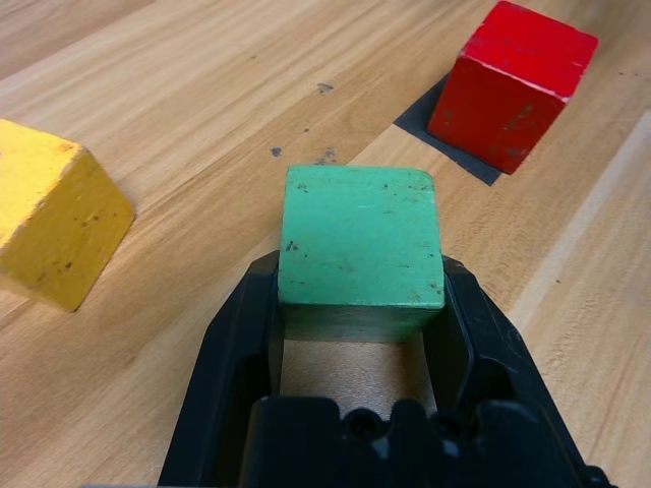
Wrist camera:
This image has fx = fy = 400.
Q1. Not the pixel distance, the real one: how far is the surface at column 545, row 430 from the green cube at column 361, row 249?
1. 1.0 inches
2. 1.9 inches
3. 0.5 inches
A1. 2. 1.9 inches

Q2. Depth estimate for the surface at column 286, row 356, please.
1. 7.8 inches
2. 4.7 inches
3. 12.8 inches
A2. 2. 4.7 inches

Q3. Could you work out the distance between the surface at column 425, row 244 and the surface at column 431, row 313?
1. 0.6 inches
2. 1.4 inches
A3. 1. 0.6 inches

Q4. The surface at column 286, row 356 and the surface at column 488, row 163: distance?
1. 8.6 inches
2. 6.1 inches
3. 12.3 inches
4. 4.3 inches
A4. 4. 4.3 inches

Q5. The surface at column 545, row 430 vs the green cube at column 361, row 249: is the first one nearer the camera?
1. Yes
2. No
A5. 1. Yes

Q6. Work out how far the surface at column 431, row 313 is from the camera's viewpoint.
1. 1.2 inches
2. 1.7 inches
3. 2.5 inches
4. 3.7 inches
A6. 4. 3.7 inches

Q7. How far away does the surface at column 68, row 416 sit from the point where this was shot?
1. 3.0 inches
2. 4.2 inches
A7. 2. 4.2 inches

